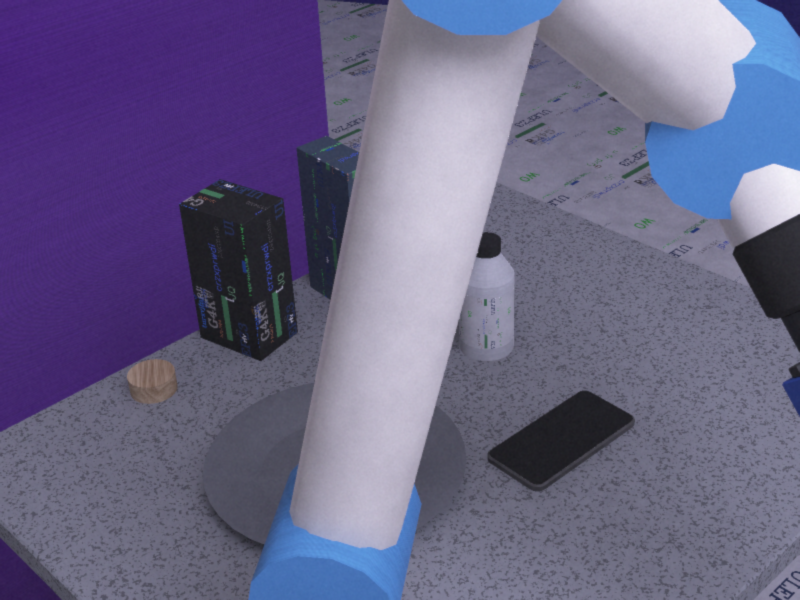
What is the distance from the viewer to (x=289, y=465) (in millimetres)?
1122

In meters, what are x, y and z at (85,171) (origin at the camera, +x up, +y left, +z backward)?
(0.165, 0.403, -1.554)

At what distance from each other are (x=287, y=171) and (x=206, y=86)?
0.697 ft

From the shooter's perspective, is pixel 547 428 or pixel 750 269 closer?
pixel 750 269

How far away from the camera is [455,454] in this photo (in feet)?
3.640

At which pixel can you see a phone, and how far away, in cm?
(560,440), 112.9 cm

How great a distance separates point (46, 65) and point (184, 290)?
16.16 inches

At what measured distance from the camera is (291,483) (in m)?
0.769

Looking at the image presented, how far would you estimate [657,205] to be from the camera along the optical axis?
9.701 ft

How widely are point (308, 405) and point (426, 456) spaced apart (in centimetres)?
13.9

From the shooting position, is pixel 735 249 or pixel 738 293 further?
pixel 738 293

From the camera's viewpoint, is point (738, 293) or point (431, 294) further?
point (738, 293)

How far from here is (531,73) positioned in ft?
12.054

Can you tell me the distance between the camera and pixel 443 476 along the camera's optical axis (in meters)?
1.087

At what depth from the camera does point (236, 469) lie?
111.1 cm

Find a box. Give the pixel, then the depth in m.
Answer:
(240, 268), 1.213 m

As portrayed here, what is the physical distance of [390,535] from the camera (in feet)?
2.340

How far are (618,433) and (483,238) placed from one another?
9.22 inches

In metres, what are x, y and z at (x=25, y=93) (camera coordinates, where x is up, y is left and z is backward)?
(0.248, 0.449, -1.453)
